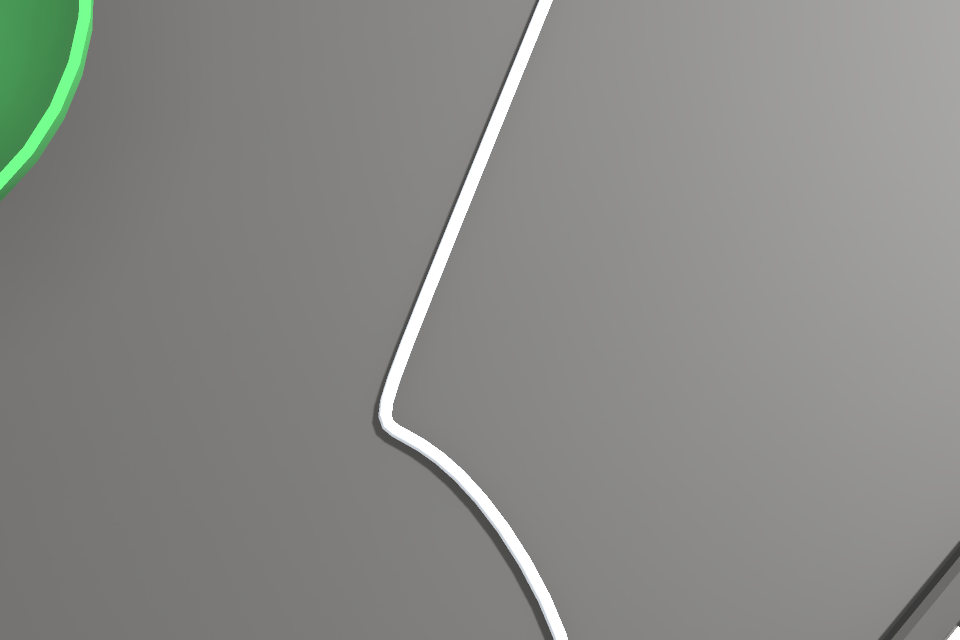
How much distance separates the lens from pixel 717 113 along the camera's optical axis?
458 mm

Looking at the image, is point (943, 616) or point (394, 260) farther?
point (394, 260)

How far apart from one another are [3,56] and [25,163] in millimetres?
60

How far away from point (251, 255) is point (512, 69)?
8.7cm

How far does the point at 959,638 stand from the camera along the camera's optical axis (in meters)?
0.412

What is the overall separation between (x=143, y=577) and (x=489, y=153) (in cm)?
14.4

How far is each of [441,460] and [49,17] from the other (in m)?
0.158

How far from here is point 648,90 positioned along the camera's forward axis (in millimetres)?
460

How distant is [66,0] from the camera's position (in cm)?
44.2

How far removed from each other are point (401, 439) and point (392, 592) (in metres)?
0.039

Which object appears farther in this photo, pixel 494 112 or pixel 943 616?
pixel 494 112

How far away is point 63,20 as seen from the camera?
443 mm

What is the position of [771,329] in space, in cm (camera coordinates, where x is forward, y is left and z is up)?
(44.6, -7.7, -0.3)

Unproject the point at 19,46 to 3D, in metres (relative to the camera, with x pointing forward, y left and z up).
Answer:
(0.455, 0.125, 0.074)

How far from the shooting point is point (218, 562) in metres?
0.434

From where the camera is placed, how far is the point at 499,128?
455 mm

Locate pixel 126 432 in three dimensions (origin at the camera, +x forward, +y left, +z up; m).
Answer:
(0.441, 0.093, -0.030)

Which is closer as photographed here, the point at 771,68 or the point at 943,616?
the point at 943,616

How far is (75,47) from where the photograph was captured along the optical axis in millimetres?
416

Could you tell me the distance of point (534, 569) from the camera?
0.430 m

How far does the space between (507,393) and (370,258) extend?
5.2 centimetres
